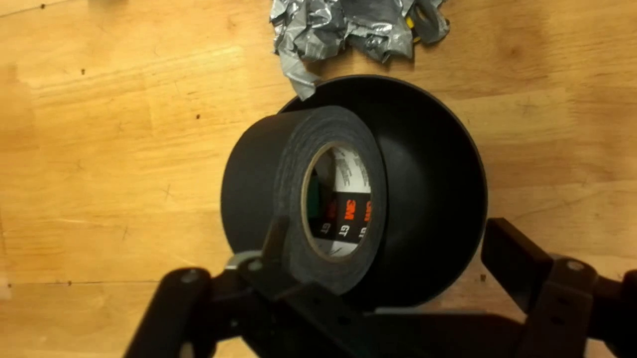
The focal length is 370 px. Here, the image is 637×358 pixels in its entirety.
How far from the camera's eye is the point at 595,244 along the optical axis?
0.942 ft

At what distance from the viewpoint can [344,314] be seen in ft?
0.28

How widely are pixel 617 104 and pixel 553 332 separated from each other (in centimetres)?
28.1

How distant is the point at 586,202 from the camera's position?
0.29m

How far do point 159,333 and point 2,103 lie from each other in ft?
1.56

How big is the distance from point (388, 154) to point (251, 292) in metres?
0.23

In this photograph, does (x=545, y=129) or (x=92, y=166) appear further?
(x=92, y=166)

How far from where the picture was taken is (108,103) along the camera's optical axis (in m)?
0.38

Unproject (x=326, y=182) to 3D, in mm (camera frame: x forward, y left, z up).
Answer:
(291, -5, -1)

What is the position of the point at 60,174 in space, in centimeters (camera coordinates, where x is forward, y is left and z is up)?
(40.0, 28.5, 0.8)

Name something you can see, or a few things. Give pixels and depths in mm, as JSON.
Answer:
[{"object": "black bowl", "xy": [428, 199], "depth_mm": 306}]

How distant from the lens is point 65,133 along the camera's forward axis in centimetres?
39.5

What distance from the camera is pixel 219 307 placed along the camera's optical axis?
0.361 ft

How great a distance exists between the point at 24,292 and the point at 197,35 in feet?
1.17

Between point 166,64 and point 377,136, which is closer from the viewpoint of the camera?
point 377,136

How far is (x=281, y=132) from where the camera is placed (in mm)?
216

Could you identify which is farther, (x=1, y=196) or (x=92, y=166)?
(x=1, y=196)

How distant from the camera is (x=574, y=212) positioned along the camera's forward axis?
28.9 cm
